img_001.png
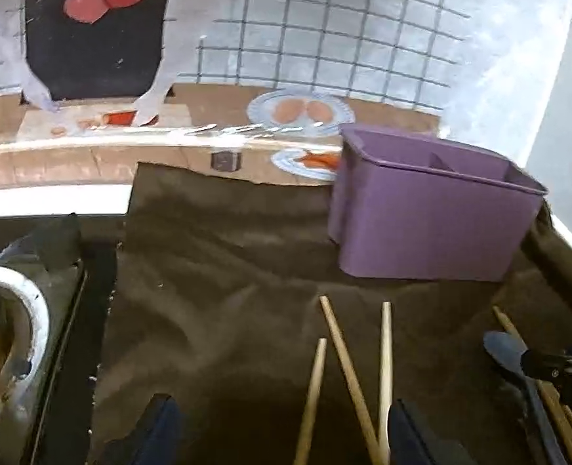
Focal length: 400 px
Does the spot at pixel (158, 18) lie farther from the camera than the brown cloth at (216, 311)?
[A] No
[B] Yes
B
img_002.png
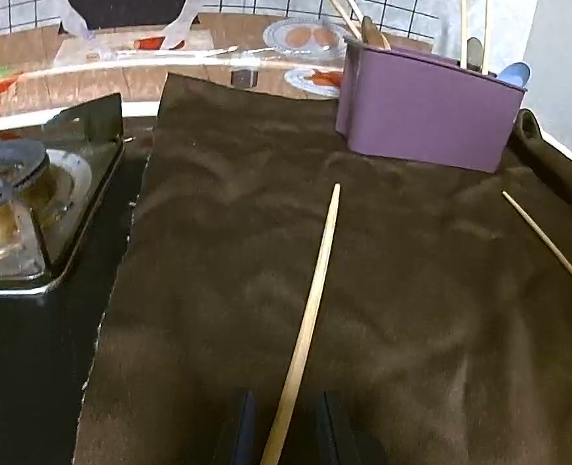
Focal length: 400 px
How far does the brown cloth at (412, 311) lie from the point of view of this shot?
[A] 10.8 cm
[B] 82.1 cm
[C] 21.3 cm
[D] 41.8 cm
C
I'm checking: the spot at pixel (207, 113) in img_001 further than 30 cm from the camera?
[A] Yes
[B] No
A
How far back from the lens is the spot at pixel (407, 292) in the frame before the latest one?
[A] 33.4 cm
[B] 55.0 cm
A
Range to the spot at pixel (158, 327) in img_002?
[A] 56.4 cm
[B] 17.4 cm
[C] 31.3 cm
B
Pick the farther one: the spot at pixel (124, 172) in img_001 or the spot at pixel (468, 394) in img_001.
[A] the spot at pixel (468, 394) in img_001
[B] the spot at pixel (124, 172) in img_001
B
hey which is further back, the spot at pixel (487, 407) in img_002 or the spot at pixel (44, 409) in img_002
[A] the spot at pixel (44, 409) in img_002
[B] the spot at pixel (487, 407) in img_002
B
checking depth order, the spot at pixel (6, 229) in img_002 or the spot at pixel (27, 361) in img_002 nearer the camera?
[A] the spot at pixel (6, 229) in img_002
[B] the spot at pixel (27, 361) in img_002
B
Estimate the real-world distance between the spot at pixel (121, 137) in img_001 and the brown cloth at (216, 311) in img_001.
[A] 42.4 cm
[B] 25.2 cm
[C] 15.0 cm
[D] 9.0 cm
B
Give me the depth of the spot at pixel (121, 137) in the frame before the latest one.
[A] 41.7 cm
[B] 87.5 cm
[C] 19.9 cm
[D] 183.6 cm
A
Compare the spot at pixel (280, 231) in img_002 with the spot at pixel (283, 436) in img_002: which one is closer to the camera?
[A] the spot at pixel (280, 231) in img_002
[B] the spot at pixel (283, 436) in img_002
B
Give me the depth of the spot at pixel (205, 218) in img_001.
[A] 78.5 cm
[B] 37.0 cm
B
